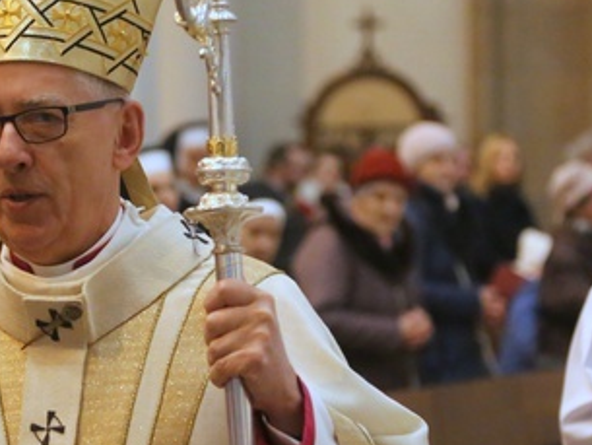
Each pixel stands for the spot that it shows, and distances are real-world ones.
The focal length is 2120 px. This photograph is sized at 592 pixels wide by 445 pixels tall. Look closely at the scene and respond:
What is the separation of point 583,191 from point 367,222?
1119mm

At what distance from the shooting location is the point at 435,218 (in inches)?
390

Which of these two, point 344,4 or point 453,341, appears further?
point 344,4

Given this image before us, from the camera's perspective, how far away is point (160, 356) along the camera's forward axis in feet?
10.9

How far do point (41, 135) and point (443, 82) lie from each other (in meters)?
14.1

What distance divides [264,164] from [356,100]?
0.90 meters

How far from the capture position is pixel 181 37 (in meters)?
14.9

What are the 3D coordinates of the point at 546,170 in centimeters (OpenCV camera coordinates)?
(196, -41, 1673)

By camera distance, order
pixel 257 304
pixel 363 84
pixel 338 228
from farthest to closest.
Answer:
pixel 363 84
pixel 338 228
pixel 257 304

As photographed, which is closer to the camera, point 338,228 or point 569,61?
point 338,228

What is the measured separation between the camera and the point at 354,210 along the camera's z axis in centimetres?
822

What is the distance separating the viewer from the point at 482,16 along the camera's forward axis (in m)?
16.9

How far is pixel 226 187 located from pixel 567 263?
20.0 ft

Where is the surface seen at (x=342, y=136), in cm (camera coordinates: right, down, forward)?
(36, -67, 1663)

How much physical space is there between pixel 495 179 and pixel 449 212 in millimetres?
2320

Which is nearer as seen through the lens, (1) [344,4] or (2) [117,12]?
(2) [117,12]

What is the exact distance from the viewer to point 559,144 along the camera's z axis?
55.0ft

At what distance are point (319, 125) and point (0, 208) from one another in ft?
44.5

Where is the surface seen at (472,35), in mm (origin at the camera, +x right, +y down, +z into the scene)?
(1409, -1487, 17059)

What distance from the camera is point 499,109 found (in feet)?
55.0

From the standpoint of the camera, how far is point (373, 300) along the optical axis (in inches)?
317

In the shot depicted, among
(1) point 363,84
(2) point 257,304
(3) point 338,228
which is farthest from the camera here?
(1) point 363,84

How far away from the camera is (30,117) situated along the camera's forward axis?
316 cm
